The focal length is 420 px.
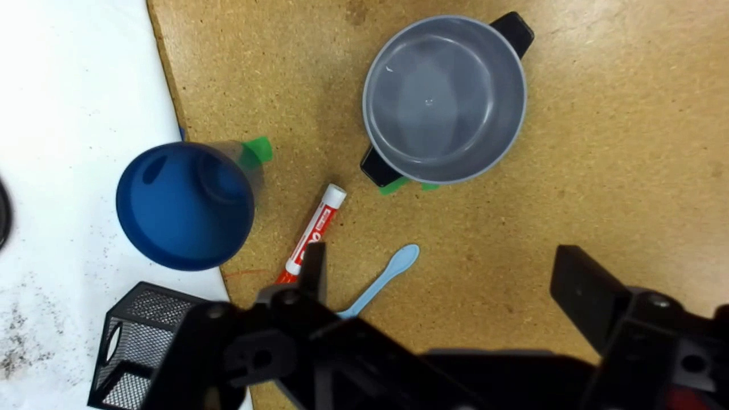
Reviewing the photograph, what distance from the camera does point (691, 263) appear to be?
1.401ft

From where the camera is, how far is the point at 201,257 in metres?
0.288

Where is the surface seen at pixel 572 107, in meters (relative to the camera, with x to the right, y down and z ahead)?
(0.188, -0.090, 0.376)

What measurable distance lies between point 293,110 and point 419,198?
0.141 metres

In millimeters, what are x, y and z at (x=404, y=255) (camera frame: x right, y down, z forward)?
(40, 48, 409)

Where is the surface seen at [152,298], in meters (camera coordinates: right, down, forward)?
(-0.189, 0.081, 0.375)

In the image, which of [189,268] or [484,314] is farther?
[484,314]

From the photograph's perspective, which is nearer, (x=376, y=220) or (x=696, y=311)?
(x=376, y=220)

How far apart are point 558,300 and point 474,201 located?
24.8 cm

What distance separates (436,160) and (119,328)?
34.2 centimetres

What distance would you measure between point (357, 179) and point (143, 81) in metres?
0.199

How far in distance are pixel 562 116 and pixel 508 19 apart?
120mm

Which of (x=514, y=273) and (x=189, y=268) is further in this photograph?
(x=514, y=273)

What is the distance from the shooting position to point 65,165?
0.367 metres

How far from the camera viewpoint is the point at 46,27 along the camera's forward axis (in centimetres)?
33.6

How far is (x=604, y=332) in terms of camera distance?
12.8 centimetres

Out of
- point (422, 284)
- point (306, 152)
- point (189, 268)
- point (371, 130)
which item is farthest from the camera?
point (422, 284)

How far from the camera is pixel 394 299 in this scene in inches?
16.63

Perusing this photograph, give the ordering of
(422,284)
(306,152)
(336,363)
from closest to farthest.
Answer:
(336,363) < (306,152) < (422,284)

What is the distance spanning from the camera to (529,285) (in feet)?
1.395

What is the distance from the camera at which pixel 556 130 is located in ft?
1.252

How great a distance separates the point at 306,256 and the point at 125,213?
0.191 metres

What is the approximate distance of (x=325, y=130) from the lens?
0.374 meters
